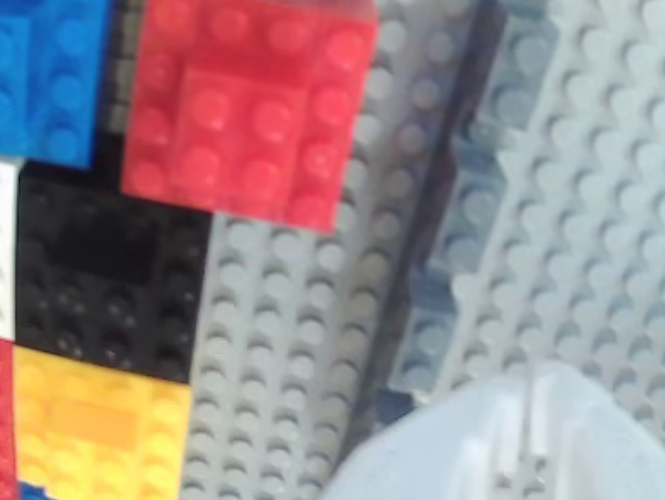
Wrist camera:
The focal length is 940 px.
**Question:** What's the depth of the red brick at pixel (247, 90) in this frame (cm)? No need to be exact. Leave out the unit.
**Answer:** 12

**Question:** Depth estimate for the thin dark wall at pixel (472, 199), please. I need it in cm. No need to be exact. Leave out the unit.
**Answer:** 13

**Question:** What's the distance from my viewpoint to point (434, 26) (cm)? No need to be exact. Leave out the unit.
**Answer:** 14

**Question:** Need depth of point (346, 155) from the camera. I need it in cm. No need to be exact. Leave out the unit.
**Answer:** 13

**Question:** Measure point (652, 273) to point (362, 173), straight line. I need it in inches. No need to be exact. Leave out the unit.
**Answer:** 2

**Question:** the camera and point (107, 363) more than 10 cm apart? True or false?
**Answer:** True

